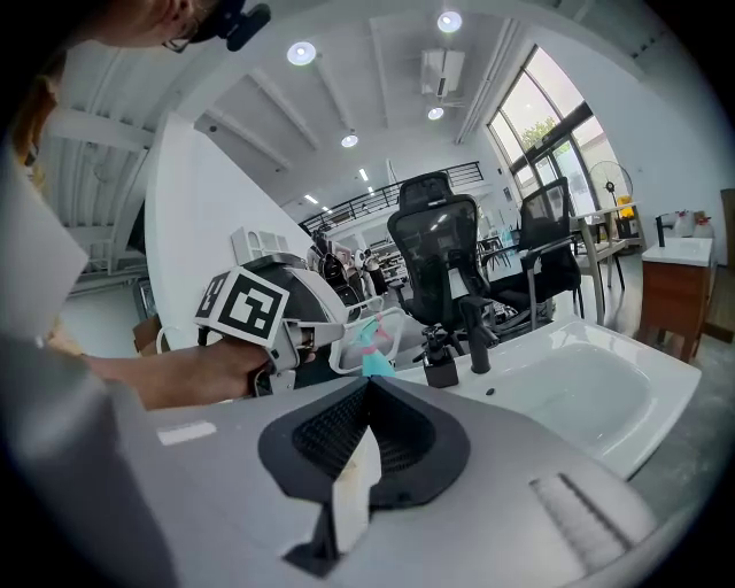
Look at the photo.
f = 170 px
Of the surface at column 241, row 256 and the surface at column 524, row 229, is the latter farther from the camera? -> No.
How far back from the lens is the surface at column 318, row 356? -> 0.92 meters.
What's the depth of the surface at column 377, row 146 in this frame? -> 4.66 meters.
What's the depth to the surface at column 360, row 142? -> 4.59 meters.
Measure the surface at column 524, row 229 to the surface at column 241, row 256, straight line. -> 2.88 meters.
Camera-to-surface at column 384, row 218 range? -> 5.41 meters.
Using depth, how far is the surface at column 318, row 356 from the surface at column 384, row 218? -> 5.34 meters.
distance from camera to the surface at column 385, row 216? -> 5.35 meters.
